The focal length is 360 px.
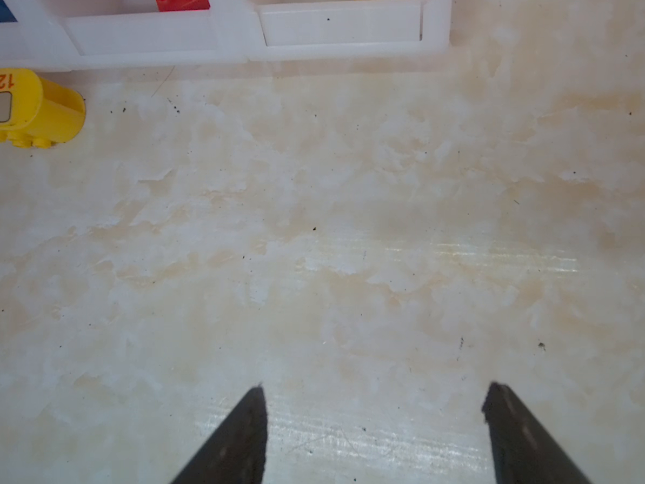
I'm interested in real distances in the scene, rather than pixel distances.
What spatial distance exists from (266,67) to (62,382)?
239 millimetres

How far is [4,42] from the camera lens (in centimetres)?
24.7

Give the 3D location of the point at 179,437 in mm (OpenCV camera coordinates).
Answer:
(-87, 113, 259)

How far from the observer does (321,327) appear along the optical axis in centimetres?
23.6

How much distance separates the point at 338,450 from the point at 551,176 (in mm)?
201

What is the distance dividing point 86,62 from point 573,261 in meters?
0.320

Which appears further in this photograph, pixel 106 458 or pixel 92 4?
pixel 106 458

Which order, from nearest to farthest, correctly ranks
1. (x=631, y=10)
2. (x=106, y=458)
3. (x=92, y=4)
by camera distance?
(x=631, y=10)
(x=92, y=4)
(x=106, y=458)

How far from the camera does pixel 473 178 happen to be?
8.30 inches

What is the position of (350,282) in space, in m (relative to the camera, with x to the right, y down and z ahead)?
(0.019, 0.023, 0.231)

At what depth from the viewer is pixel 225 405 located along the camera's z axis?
251mm

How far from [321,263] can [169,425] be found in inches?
5.38

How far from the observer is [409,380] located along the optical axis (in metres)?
0.221

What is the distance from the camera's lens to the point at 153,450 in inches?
10.37

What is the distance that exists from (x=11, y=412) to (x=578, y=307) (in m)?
0.371

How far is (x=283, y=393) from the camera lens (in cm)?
24.2

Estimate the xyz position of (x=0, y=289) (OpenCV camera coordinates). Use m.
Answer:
(-0.220, 0.028, 0.295)

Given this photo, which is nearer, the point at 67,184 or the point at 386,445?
the point at 386,445

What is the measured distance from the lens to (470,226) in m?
0.212

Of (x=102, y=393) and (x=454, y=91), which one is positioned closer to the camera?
(x=454, y=91)

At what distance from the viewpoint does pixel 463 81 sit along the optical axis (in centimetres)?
21.2

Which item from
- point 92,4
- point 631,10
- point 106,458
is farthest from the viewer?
point 106,458

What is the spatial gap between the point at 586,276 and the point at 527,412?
0.158 metres
